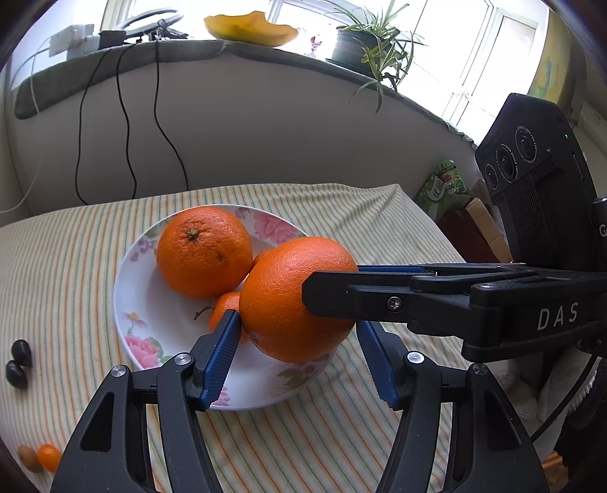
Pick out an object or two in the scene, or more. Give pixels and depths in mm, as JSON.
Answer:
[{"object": "plate", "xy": [152, 326], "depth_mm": 135}, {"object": "big orange", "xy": [296, 300], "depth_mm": 101}]

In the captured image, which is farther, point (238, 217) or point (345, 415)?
point (238, 217)

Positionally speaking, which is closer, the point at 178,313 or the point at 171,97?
the point at 178,313

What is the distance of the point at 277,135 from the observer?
0.42m

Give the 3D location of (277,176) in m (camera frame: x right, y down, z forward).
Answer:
(-0.049, -0.171, 0.506)

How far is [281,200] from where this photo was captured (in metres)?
0.30

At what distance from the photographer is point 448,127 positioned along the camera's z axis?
0.55 meters

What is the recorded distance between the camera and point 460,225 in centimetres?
66.4

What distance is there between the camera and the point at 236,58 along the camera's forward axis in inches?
10.75

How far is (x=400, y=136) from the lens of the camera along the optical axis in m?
0.53

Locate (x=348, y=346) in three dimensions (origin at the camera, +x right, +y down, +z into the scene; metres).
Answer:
(0.043, 0.082, 0.187)

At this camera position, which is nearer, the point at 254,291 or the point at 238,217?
the point at 254,291

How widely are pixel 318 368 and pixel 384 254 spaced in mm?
194

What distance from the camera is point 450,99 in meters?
1.31

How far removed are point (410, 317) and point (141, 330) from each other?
0.519ft

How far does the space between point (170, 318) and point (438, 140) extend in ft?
2.65

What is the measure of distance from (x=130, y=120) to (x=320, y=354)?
0.42 meters

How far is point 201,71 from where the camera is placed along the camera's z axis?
0.870ft
